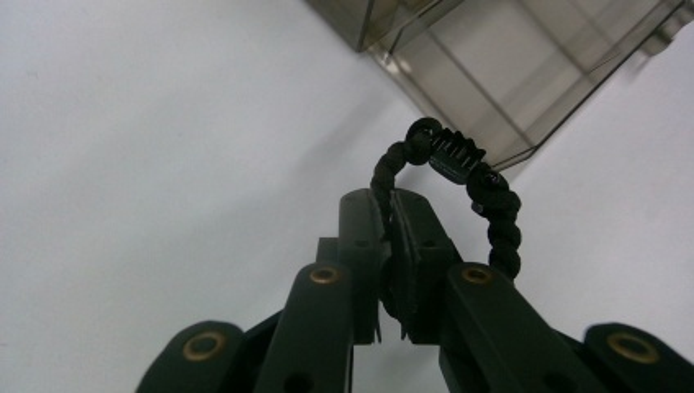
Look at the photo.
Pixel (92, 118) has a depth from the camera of 0.131 m.
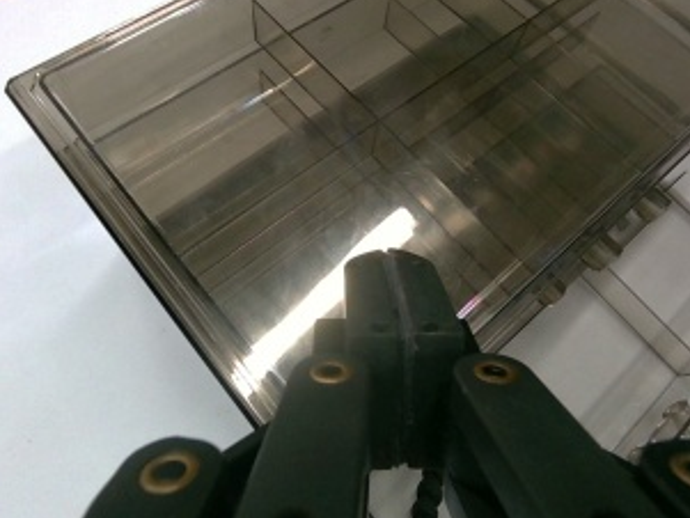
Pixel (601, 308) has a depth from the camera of 0.232 m.
